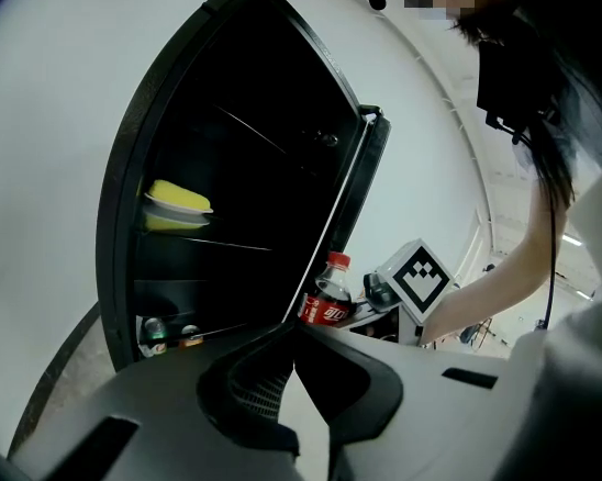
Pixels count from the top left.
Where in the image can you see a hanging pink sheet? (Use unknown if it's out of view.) unknown
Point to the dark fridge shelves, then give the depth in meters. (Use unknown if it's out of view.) (238, 179), 0.475 m
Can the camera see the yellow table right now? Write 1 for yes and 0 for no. 0
